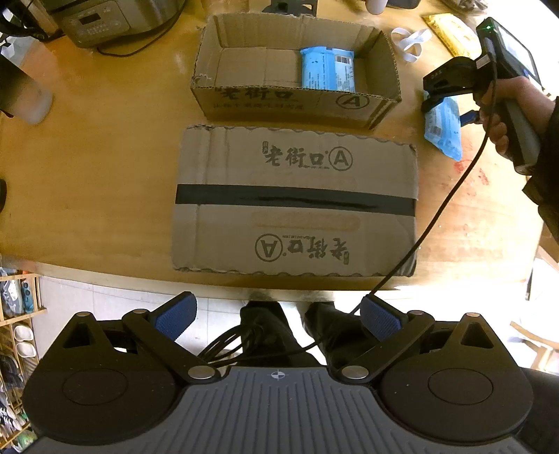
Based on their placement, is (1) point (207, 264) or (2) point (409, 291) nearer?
(1) point (207, 264)

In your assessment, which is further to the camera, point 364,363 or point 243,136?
point 243,136

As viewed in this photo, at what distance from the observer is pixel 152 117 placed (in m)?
0.294

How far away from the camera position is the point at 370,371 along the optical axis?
6.0 cm

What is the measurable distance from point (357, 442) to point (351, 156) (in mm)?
218

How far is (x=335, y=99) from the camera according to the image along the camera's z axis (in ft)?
0.791

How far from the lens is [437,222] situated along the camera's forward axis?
31.0cm

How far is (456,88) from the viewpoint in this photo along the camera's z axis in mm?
215

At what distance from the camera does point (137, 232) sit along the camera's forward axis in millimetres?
291

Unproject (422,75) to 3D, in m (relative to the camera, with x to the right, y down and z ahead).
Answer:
(0.240, -0.263, 0.318)

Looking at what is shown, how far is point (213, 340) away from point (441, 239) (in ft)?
2.934

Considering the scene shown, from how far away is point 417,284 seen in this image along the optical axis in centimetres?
30.6

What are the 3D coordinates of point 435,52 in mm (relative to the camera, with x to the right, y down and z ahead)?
(296, -342, 324)

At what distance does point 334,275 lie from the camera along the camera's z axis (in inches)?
8.46

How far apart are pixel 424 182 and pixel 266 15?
304mm

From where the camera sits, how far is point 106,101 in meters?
0.290

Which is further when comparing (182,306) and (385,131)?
(385,131)

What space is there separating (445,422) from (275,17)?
0.375 metres

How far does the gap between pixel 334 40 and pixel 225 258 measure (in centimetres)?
31.7

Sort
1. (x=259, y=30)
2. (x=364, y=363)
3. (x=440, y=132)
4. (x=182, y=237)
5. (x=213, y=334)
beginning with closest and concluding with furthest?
(x=364, y=363) → (x=182, y=237) → (x=259, y=30) → (x=440, y=132) → (x=213, y=334)

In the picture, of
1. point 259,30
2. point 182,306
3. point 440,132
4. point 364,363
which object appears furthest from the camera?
point 440,132

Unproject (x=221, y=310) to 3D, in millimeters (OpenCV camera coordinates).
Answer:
(-226, 305, 1004)

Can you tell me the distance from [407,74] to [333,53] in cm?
13.4
